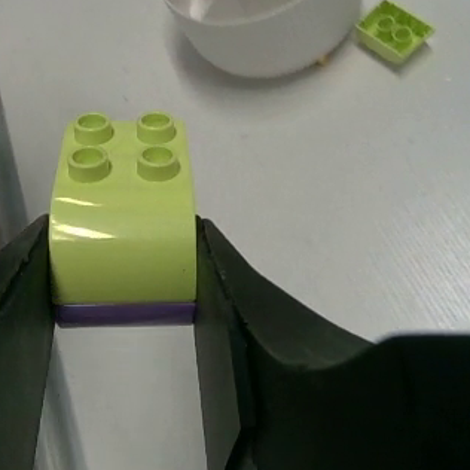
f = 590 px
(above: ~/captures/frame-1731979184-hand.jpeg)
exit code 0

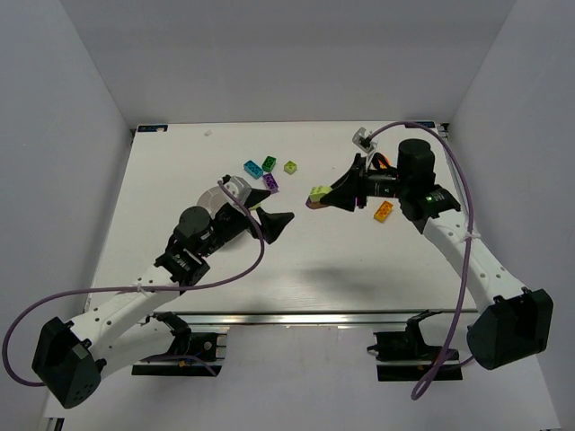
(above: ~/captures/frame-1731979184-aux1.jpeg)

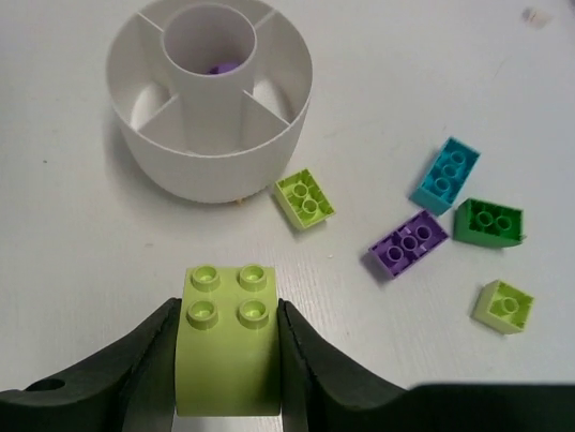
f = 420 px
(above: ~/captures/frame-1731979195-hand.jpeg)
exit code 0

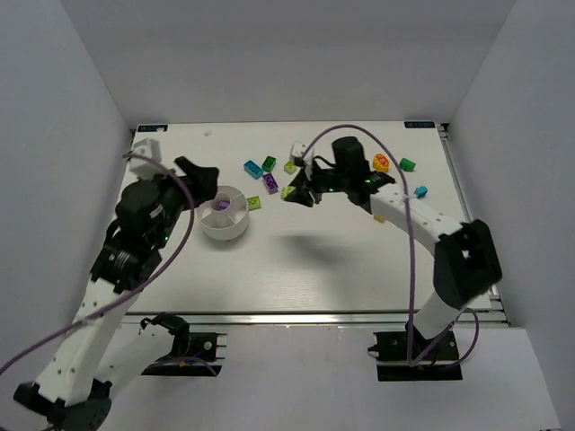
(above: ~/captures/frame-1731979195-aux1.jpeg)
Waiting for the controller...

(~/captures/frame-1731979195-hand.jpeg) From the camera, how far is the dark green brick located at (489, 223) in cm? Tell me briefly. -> Depth: 35.1 centimeters.
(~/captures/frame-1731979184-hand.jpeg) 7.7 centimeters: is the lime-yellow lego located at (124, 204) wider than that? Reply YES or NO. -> NO
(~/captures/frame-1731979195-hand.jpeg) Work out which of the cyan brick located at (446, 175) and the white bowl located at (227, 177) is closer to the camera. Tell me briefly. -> Closer: the white bowl
